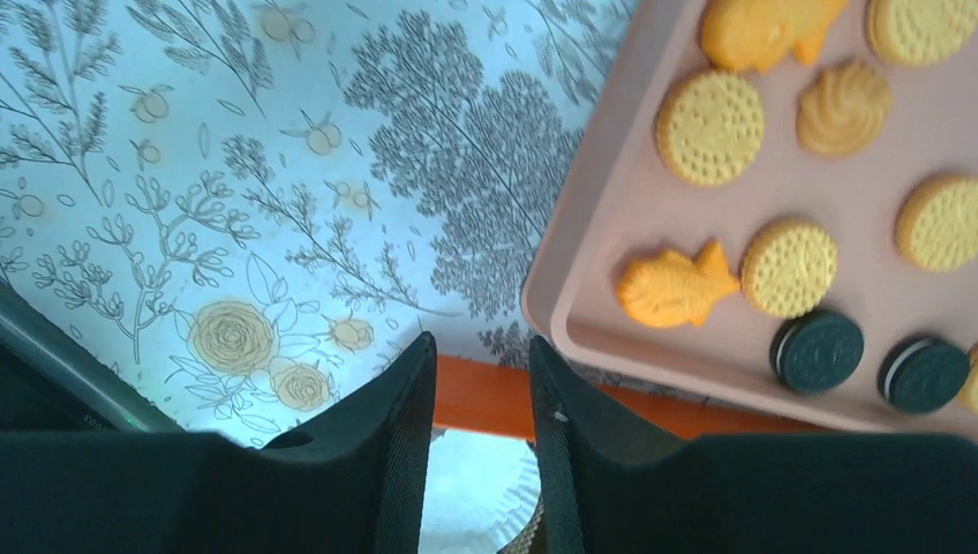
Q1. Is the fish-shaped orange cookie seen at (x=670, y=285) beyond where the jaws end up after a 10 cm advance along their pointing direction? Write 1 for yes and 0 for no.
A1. 0

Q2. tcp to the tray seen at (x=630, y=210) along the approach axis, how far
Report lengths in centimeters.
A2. Around 8.9 cm

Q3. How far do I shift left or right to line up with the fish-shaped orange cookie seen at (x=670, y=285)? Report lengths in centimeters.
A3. Right: 8.2 cm

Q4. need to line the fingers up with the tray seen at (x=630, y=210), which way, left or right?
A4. Right

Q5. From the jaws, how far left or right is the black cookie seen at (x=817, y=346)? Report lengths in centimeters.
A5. Right: 16.8 cm

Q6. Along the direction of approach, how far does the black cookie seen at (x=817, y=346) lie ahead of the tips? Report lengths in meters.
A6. Around 0.055 m

